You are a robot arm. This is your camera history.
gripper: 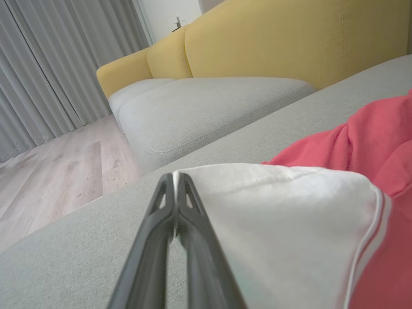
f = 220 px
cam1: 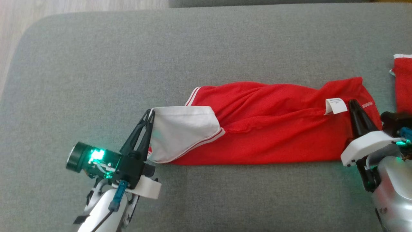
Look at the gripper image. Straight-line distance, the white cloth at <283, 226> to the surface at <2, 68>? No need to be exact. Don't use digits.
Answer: three hundred eighty-seven centimetres
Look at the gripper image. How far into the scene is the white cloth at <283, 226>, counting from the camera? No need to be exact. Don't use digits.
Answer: twelve centimetres
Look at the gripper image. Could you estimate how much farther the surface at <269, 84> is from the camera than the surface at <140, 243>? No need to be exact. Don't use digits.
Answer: sixty-seven centimetres
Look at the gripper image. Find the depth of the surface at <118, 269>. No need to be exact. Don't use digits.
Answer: twenty-one centimetres
